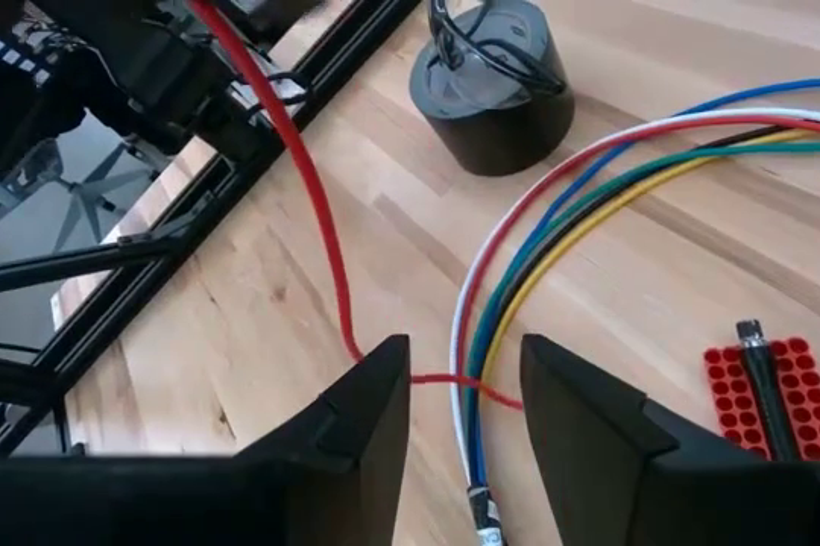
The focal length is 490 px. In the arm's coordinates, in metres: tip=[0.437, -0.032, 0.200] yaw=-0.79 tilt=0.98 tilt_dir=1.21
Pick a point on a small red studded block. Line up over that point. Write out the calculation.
Small red studded block: at (802, 389)
Going straight down, the gripper lands at: (642, 460)
Error right in the image ≈ 0.078 m
Error up in the image ≈ 0.025 m
Image right, in the arm's axes = (cos(yaw), sin(yaw)) = (cos(-0.79), sin(-0.79)) = (0.704, -0.710)
Image up, in the arm's axes = (-sin(yaw), cos(yaw)) = (0.710, 0.704)
Move = error right × image right + error up × image up = 0.078 × (0.704, -0.710) + 0.025 × (0.710, 0.704) = (0.073, -0.038) m
New position = tip + move = (0.437, -0.032) + (0.073, -0.038) = (0.510, -0.070) m
Length of the move = √(0.073² + (-0.038)²) = 0.082 m
Lined up already (within 0.02 m)? 0.082 ≥ 0.02, so no
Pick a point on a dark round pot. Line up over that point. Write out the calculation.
Dark round pot: at (489, 91)
Going straight down, the gripper lands at: (642, 460)
Error right in the image ≈ -0.036 m
Error up in the image ≈ 0.219 m
Image right, in the arm's axes = (cos(yaw), sin(yaw)) = (cos(-0.79), sin(-0.79)) = (0.704, -0.710)
Image up, in the arm's axes = (-sin(yaw), cos(yaw)) = (0.710, 0.704)
Move = error right × image right + error up × image up = -0.036 × (0.704, -0.710) + 0.219 × (0.710, 0.704) = (0.130, 0.180) m
New position = tip + move = (0.437, -0.032) + (0.130, 0.180) = (0.567, 0.148) m
Length of the move = √(0.130² + 0.180²) = 0.222 m
Lined up already (within 0.02 m)? 0.222 ≥ 0.02, so no
